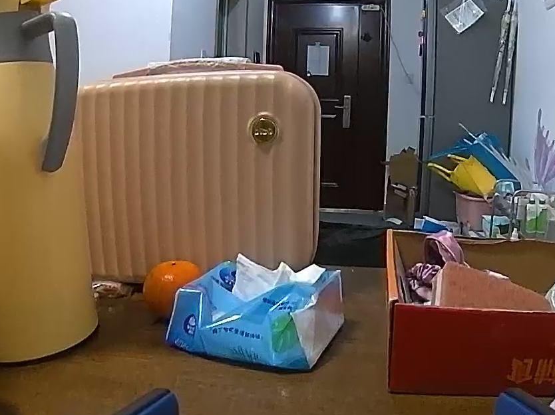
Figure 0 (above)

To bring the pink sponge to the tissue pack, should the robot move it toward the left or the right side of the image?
left

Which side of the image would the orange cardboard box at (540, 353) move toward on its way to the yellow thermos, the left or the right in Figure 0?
left

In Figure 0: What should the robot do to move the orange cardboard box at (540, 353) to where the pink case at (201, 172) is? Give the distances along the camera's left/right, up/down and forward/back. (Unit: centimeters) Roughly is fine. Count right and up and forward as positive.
(-28, 16, 15)

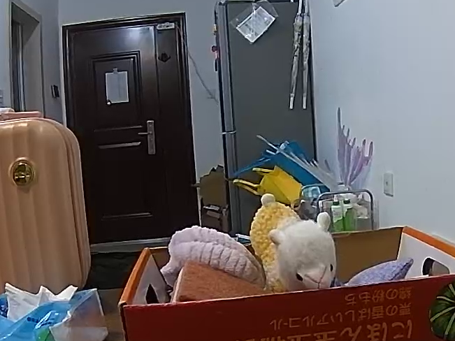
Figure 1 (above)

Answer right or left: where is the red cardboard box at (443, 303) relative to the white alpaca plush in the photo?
right

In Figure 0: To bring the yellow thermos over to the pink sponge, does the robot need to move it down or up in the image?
down

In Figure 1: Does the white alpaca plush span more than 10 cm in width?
no

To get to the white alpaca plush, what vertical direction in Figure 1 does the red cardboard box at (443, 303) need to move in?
up

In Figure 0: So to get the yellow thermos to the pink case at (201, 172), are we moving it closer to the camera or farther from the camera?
farther

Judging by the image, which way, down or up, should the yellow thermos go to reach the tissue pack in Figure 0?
down

